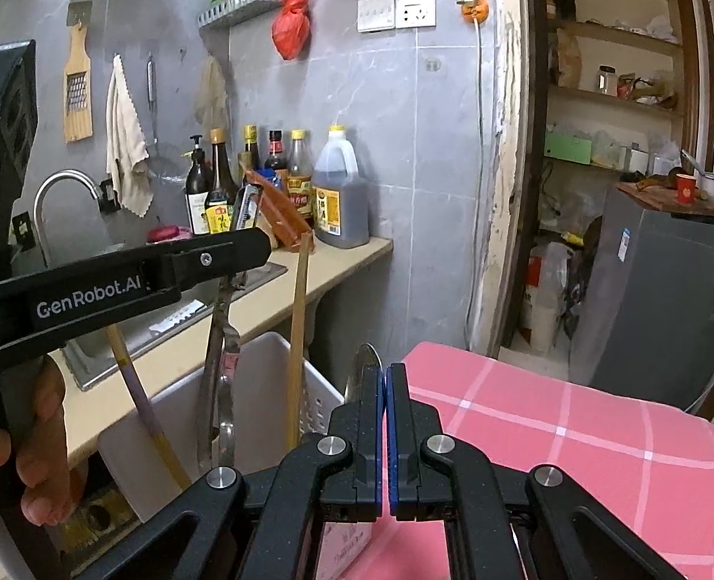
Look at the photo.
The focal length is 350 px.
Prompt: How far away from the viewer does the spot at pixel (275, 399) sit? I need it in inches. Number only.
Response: 8

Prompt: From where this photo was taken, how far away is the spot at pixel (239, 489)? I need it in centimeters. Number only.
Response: 6

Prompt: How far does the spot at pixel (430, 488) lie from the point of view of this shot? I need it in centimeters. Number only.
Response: 7

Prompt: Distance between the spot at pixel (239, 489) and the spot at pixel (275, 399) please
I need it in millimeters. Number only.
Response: 135

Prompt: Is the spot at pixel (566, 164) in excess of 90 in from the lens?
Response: no

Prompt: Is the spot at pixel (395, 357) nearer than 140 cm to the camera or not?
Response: yes

